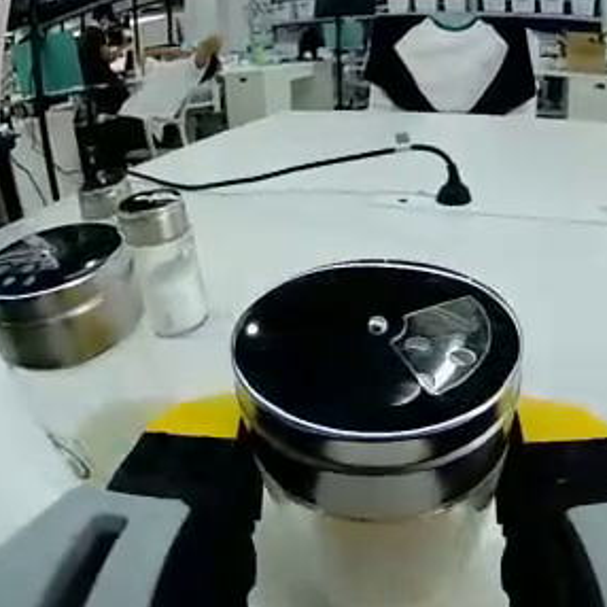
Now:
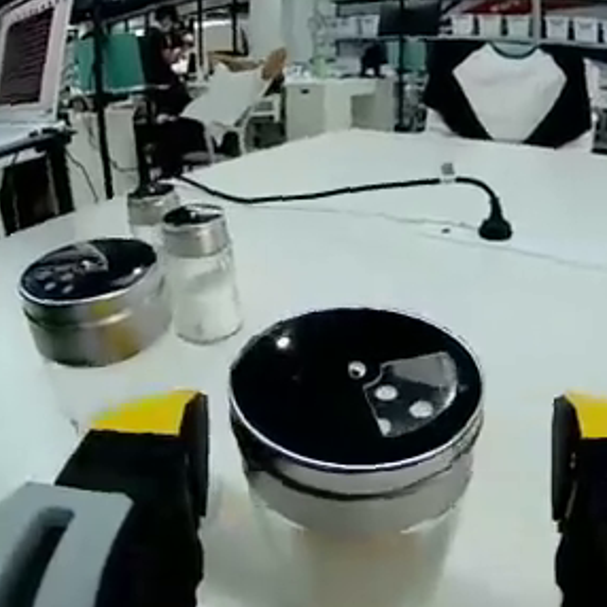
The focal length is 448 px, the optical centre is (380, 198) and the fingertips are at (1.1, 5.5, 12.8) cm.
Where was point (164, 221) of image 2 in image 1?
[119, 210]
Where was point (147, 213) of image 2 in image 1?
[100, 205]
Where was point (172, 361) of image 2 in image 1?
[145, 356]
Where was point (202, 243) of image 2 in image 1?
[162, 228]
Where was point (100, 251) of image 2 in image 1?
[54, 247]
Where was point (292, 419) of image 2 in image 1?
[310, 387]
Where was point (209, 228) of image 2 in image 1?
[167, 211]
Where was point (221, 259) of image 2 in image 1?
[182, 245]
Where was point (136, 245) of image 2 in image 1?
[98, 230]
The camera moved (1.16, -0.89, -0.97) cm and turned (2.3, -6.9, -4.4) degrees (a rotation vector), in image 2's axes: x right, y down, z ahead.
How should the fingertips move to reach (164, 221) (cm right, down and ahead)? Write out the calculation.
Same point in image 1: (119, 210)
Lens distortion: too large to triangulate
Depth by eye ≈ 26.4 cm
Right of the camera ≈ -13.9 cm
Down from the camera ≈ 1.5 cm
Offset = (right, down, depth) - fingertips = (-13.9, 1.5, 26.4) - (1.1, 5.5, 12.8) = (-15.0, -4.0, 13.6) cm
Between the fingers? no
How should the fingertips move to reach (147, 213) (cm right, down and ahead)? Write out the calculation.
Same point in image 1: (100, 205)
Lens distortion: too large to triangulate
Depth by eye ≈ 30.9 cm
Right of the camera ≈ -17.8 cm
Down from the camera ≈ 1.2 cm
Offset = (right, down, depth) - fingertips = (-17.8, 1.2, 30.9) - (1.1, 5.5, 12.8) = (-18.9, -4.3, 18.1) cm
Between the fingers? no
